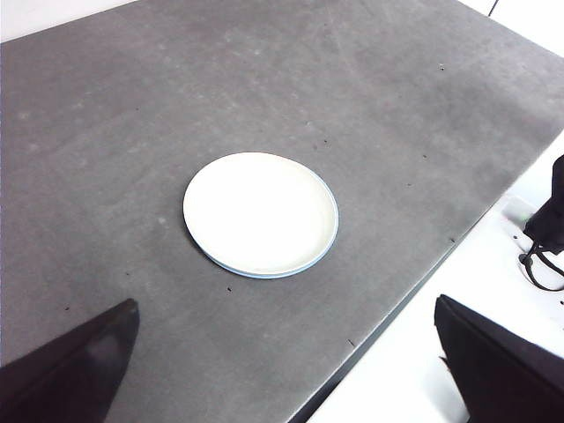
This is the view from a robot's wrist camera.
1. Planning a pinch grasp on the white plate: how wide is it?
8.3 inches
